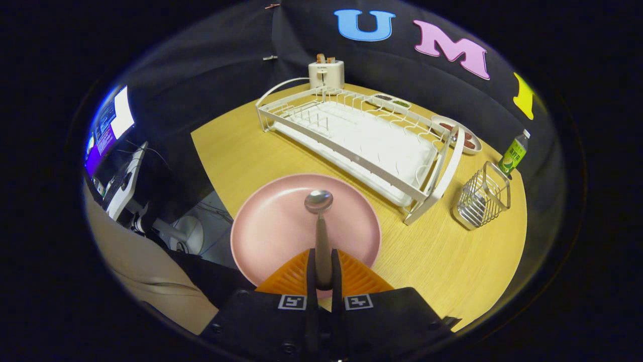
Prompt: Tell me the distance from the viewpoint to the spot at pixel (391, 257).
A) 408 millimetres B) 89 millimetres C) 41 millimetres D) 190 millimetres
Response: D) 190 millimetres

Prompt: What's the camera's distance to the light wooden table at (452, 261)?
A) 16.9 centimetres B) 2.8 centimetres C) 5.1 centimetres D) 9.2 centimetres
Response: A) 16.9 centimetres

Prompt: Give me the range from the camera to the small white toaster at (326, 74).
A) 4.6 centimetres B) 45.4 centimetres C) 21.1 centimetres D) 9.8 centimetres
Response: B) 45.4 centimetres

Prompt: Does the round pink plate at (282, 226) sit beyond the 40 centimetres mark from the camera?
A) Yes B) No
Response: B) No

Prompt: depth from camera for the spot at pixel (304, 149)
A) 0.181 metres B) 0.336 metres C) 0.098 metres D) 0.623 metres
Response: B) 0.336 metres

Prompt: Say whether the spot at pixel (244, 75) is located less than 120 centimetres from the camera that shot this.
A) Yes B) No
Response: A) Yes

